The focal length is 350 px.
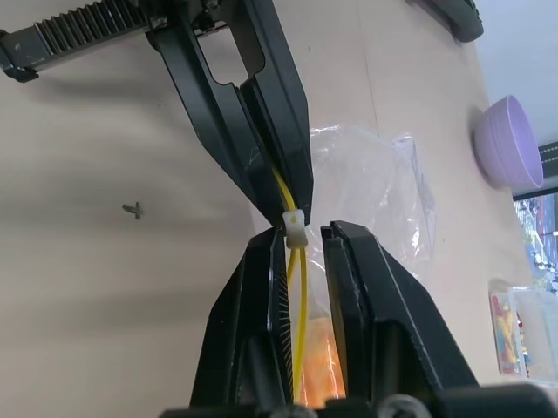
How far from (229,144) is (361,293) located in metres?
0.056

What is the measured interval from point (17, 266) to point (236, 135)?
0.257 ft

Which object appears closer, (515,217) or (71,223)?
(71,223)

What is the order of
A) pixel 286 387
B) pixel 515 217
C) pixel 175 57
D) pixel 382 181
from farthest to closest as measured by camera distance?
pixel 515 217, pixel 382 181, pixel 175 57, pixel 286 387

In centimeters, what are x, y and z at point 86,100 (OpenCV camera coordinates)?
(-6.9, -4.0, 12.6)

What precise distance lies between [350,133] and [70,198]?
0.177 meters

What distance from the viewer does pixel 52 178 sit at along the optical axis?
0.379 ft

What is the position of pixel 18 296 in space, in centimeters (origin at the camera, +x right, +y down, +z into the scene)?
(-7.7, 2.7, 10.3)

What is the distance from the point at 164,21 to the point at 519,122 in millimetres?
511

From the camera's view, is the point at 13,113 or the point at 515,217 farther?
the point at 515,217

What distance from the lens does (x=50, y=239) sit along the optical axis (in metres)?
0.112

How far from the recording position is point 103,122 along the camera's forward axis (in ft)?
0.425

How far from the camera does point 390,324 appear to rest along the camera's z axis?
61 mm

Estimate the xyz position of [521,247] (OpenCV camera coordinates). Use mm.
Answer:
(375, 61, 521)

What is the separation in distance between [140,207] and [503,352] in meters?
0.395

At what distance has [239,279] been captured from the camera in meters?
0.073

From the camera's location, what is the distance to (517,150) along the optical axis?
38.7cm

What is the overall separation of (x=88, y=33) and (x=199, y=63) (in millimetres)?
36

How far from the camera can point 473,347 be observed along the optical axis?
325mm

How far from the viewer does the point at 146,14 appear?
93 mm

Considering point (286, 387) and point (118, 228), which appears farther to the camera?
point (118, 228)

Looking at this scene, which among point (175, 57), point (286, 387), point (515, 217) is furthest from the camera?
point (515, 217)

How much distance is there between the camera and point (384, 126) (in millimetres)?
275
